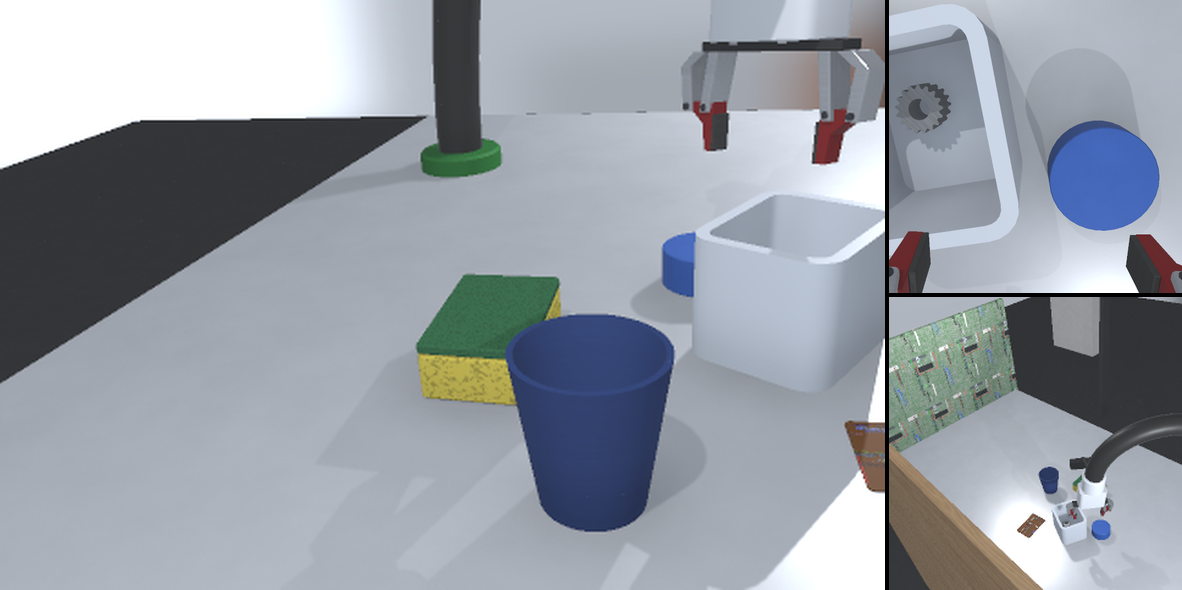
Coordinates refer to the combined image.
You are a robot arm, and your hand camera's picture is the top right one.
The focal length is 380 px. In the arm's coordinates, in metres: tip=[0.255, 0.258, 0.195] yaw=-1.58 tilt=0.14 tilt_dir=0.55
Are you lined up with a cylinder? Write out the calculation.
Cylinder: at (1102, 176)
Where the gripper would land: (1029, 175)
Gap right in the picture ≈ 0.039 m
Gap up in the picture ≈ 0.008 m
Picture right, in the arm's axes = (cos(yaw), sin(yaw)) = (cos(-1.58), sin(-1.58)) = (-0.009, -1.000)
Picture up, in the arm's axes = (-sin(yaw), cos(yaw)) = (1.000, -0.009)
Move = gap right × picture right + gap up × picture up = 0.039 × (-0.009, -1.000) + 0.008 × (1.000, -0.009) = (0.008, -0.039) m
New position = tip + move = (0.255, 0.258) + (0.008, -0.039) = (0.263, 0.219) m
Distance to move = √(0.008² + (-0.039)²) = 0.040 m
Lined up (within 0.02 m)? 0.040 ≥ 0.02, so no
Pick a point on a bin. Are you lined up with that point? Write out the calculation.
Bin: at (899, 163)
Where the gripper would land: (1029, 175)
Gap right in the picture ≈ -0.080 m
Gap up in the picture ≈ 0.006 m
Picture right, in the arm's axes = (cos(yaw), sin(yaw)) = (cos(-1.58), sin(-1.58)) = (-0.009, -1.000)
Picture up, in the arm's axes = (-sin(yaw), cos(yaw)) = (1.000, -0.009)
Move = gap right × picture right + gap up × picture up = -0.080 × (-0.009, -1.000) + 0.006 × (1.000, -0.009) = (0.007, 0.080) m
New position = tip + move = (0.255, 0.258) + (0.007, 0.080) = (0.262, 0.338) m
Distance to move = √(0.007² + 0.080²) = 0.080 m
Lined up (within 0.02 m)? 0.080 ≥ 0.02, so no
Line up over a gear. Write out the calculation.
Gear: at (915, 111)
Where the gripper would land: (1029, 175)
Gap right in the picture ≈ -0.065 m
Gap up in the picture ≈ 0.040 m
Picture right, in the arm's axes = (cos(yaw), sin(yaw)) = (cos(-1.58), sin(-1.58)) = (-0.009, -1.000)
Picture up, in the arm's axes = (-sin(yaw), cos(yaw)) = (1.000, -0.009)
Move = gap right × picture right + gap up × picture up = -0.065 × (-0.009, -1.000) + 0.040 × (1.000, -0.009) = (0.041, 0.065) m
New position = tip + move = (0.255, 0.258) + (0.041, 0.065) = (0.296, 0.323) m
Distance to move = √(0.041² + 0.065²) = 0.077 m
Lined up already (within 0.02 m)? 0.077 ≥ 0.02, so no
